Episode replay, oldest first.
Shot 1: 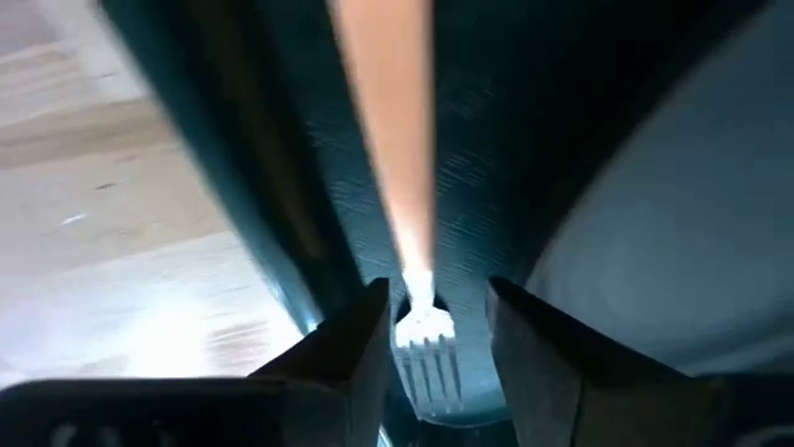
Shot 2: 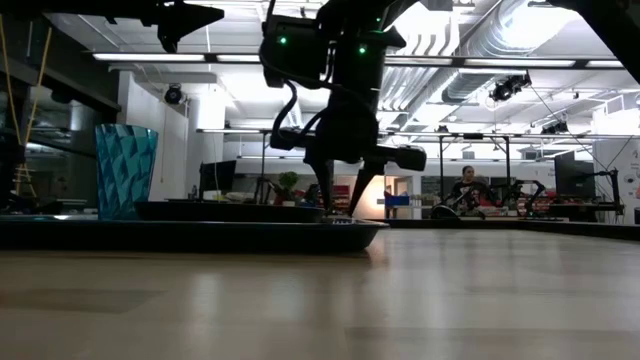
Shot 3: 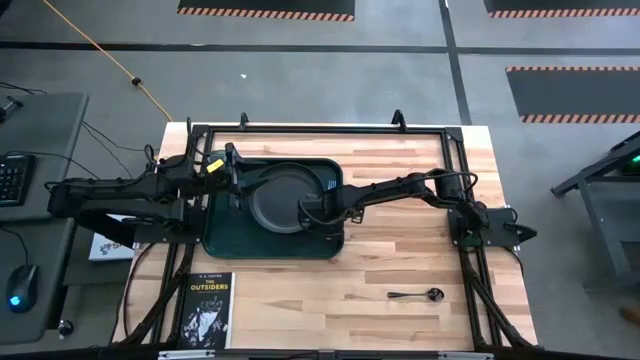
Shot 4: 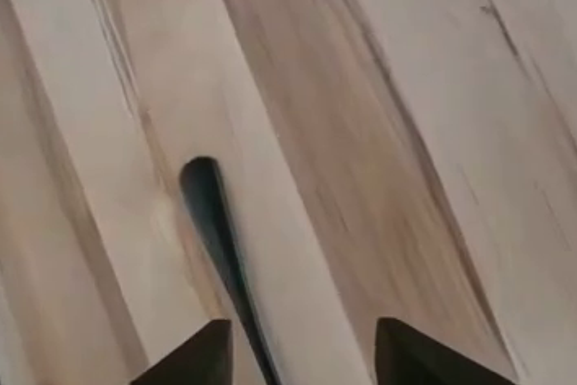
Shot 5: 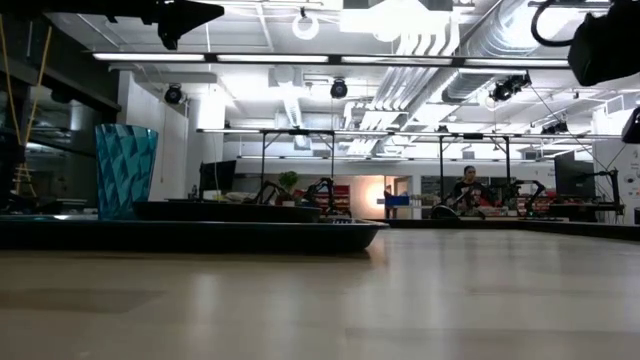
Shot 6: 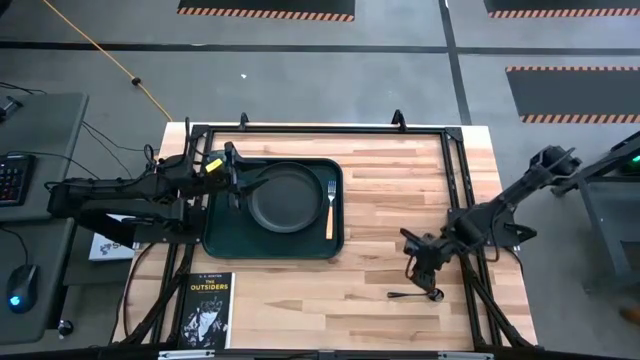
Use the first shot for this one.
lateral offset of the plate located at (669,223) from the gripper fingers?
Probably 8.7 cm to the right.
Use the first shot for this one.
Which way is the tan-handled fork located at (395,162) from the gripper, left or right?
It's left for the tan-handled fork located at (395,162).
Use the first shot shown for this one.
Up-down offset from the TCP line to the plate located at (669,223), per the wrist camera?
It's 0.4 cm up.
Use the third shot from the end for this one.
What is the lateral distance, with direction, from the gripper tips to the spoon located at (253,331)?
Probably 1.4 cm to the left.
